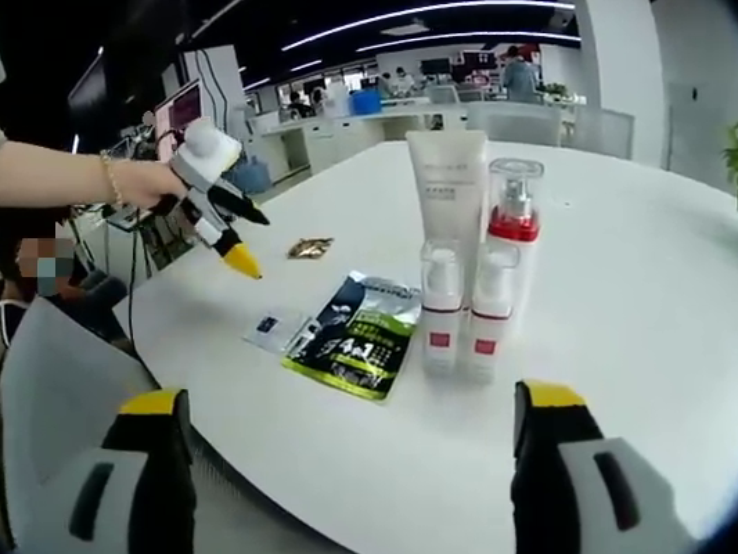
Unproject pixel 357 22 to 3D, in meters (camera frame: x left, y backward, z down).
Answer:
(0.109, -3.454, -4.191)

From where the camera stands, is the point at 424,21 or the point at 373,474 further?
the point at 424,21

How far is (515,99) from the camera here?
2.92 m

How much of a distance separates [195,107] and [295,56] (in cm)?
576.7

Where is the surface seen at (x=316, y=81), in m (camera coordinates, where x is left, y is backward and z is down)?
(1.011, -4.814, -3.921)

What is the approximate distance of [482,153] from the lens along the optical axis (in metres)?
0.18

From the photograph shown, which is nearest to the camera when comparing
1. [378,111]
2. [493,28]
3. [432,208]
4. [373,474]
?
[373,474]

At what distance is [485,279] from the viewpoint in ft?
0.57

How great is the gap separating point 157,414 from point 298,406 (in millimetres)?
179

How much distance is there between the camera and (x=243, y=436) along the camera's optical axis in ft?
0.69

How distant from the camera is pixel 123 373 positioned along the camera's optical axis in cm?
26.0

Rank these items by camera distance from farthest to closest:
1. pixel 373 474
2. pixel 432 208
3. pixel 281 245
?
pixel 281 245, pixel 432 208, pixel 373 474

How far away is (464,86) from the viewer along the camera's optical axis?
2907mm

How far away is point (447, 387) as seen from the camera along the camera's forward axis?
0.754ft

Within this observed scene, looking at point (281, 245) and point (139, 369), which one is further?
point (281, 245)

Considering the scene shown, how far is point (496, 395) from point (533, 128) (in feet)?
3.78

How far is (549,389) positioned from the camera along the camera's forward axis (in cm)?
8.7

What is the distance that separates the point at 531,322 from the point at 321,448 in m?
0.23

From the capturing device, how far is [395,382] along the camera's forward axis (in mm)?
243

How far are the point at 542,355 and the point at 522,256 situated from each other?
11.5cm

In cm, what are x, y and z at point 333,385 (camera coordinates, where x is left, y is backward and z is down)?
(3.1, -24.9, 9.9)

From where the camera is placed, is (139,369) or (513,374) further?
(139,369)

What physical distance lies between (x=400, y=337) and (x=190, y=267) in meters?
0.44
